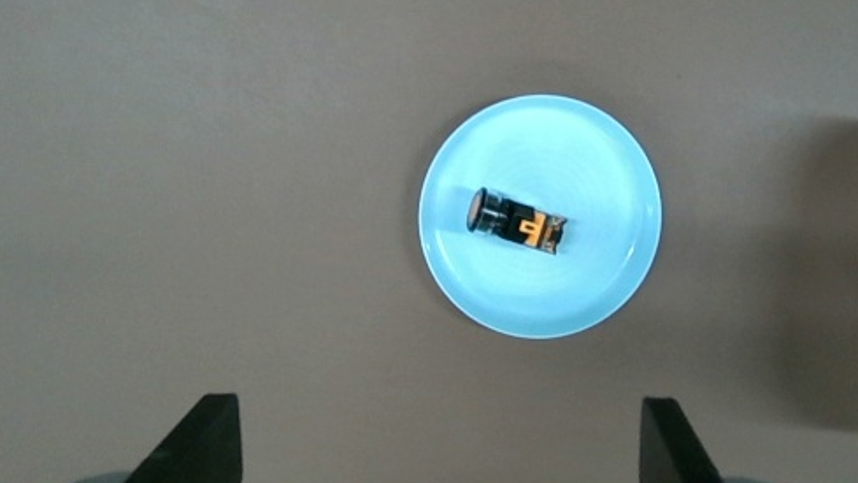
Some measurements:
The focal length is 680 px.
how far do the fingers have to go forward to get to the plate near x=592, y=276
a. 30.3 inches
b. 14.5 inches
b.
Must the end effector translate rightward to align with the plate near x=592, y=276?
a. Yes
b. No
a.
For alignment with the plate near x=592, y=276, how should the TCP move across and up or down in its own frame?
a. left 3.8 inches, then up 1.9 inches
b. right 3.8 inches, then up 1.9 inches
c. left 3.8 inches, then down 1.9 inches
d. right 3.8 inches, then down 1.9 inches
d.
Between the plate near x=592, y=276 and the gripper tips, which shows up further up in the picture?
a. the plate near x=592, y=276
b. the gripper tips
a.
